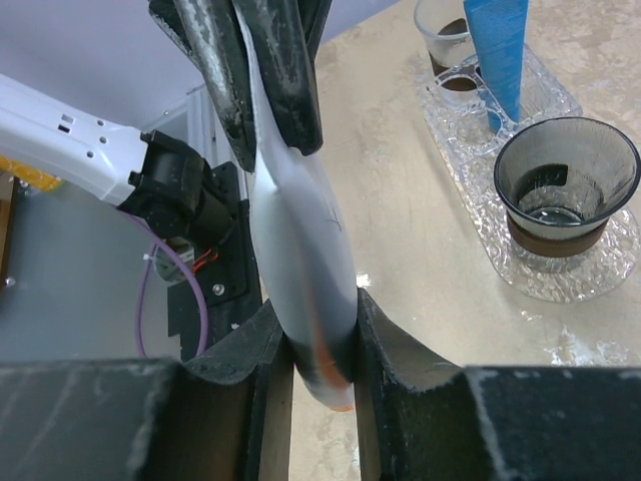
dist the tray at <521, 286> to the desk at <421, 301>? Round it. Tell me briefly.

Looks like 9 centimetres.

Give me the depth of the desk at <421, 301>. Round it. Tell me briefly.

Roughly 37 centimetres.

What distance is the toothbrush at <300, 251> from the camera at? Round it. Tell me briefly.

Roughly 8 centimetres.

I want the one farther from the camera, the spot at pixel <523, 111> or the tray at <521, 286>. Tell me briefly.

The spot at pixel <523, 111> is farther.

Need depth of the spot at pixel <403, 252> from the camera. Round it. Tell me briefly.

The spot at pixel <403, 252> sits about 40 centimetres away.

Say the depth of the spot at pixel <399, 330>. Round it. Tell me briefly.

10 centimetres.

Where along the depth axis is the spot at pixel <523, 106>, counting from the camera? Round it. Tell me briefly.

It's 41 centimetres away.

